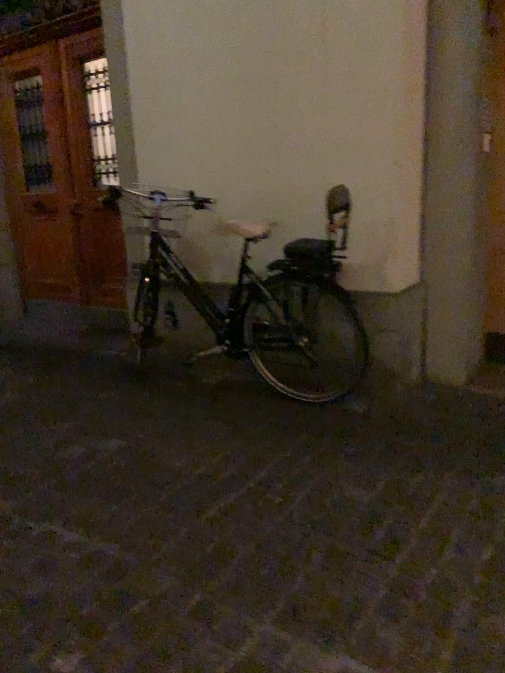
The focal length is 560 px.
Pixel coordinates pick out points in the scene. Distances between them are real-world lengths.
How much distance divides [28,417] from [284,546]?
163cm

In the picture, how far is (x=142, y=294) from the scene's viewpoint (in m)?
3.63

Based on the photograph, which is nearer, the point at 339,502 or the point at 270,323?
the point at 339,502

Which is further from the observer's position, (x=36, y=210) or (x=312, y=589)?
(x=36, y=210)

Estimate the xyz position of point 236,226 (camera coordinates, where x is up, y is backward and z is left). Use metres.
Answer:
(0.50, -2.69, 0.07)

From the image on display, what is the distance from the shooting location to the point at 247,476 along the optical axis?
7.32 feet

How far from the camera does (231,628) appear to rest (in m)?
1.49

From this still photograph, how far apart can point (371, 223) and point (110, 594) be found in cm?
193

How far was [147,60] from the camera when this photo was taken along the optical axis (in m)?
3.21

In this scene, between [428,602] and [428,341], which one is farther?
[428,341]

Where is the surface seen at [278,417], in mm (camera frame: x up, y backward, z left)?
(-440, -2756, -136)

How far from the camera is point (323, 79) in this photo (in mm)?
2645

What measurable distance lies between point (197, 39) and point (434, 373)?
7.22 ft

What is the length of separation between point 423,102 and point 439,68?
0.16 meters

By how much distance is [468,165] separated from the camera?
2826 mm

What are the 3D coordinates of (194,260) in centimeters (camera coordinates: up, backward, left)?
(41, -334, 34)

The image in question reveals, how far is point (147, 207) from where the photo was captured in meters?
3.45

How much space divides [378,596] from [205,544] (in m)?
0.58

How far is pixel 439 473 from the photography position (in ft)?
7.20

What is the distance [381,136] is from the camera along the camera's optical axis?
256 centimetres

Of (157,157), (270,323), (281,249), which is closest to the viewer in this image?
(281,249)

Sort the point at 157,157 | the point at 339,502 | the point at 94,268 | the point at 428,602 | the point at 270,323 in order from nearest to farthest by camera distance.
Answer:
the point at 428,602 < the point at 339,502 < the point at 270,323 < the point at 157,157 < the point at 94,268

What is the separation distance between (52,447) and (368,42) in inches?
90.9
